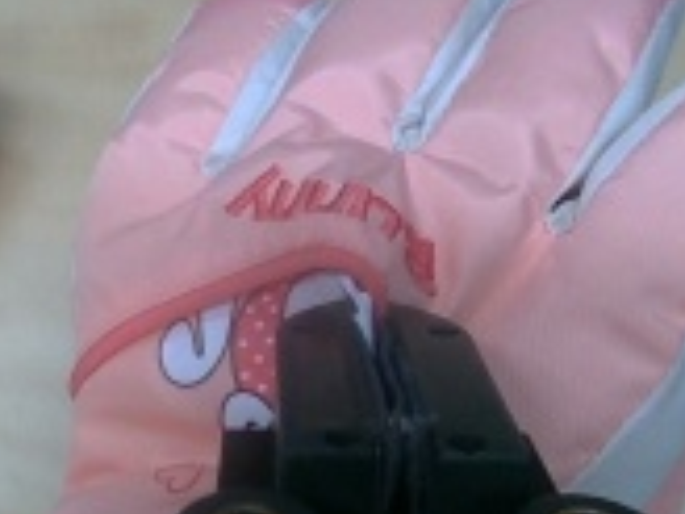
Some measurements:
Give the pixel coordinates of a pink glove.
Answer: <478, 156>
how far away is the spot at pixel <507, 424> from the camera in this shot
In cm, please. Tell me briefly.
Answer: 8.3 cm, roughly.
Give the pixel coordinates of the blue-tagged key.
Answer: I can't spot any blue-tagged key.
